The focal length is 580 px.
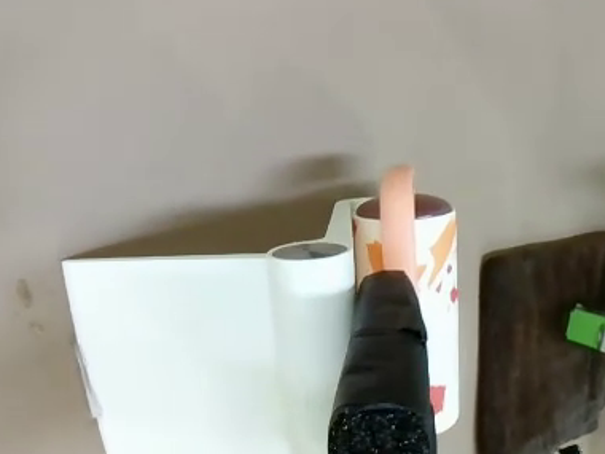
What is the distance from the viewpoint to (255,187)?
0.800ft

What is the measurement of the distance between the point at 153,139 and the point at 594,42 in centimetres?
32.0

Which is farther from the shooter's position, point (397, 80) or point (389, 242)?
point (397, 80)

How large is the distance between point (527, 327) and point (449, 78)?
168mm

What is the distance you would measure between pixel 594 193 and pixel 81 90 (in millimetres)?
346

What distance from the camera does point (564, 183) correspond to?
361 millimetres

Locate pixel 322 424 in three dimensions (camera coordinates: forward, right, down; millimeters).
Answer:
(168, 6, 60)

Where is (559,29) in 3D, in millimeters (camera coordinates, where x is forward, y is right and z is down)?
(341, 165, -135)

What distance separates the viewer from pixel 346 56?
0.849 ft

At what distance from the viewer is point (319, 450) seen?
17.1 centimetres

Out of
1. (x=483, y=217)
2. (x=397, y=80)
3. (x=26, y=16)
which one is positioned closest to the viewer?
(x=26, y=16)

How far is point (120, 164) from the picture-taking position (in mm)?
212

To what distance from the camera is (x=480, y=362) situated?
13.33 inches

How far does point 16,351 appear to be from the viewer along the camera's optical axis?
0.648ft

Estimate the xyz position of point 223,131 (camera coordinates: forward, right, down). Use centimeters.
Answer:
(23.3, -3.2, -3.9)

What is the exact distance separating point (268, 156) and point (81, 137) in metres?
0.08

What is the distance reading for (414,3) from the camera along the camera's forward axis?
0.906ft

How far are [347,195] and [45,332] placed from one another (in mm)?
146

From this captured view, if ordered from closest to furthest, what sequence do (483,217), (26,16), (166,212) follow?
1. (26,16)
2. (166,212)
3. (483,217)

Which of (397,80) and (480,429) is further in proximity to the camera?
(480,429)

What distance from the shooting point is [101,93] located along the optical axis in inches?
8.04

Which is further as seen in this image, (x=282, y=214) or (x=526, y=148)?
(x=526, y=148)

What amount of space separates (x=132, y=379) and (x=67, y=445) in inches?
1.78
